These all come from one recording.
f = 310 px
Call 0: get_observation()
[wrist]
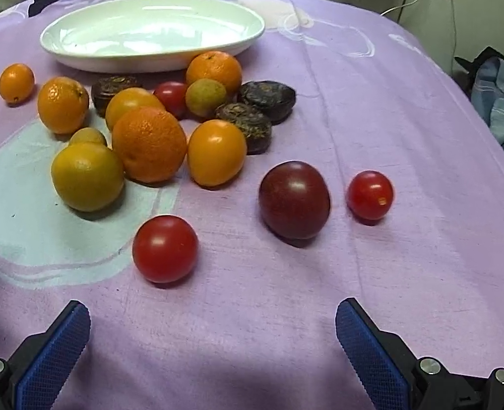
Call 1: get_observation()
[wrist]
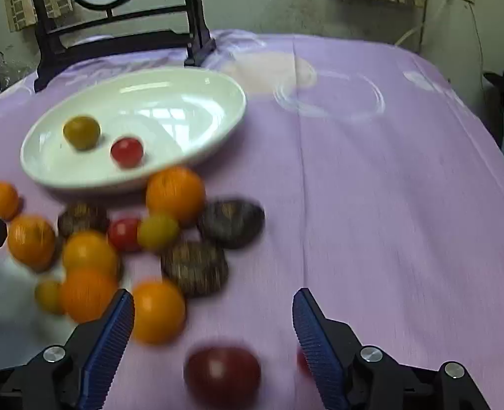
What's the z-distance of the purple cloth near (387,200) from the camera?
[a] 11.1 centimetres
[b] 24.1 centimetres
[b] 24.1 centimetres
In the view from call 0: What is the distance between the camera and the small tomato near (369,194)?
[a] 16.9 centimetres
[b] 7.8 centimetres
[a] 16.9 centimetres
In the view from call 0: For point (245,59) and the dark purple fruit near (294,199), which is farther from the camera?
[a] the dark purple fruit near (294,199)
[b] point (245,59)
[b] point (245,59)
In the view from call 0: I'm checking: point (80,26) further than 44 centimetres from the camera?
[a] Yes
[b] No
[b] No
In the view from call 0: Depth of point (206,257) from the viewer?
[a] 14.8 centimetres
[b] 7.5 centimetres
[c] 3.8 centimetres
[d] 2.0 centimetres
[a] 14.8 centimetres
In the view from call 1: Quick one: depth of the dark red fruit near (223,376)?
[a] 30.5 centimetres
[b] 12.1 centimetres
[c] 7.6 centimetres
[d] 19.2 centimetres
[b] 12.1 centimetres
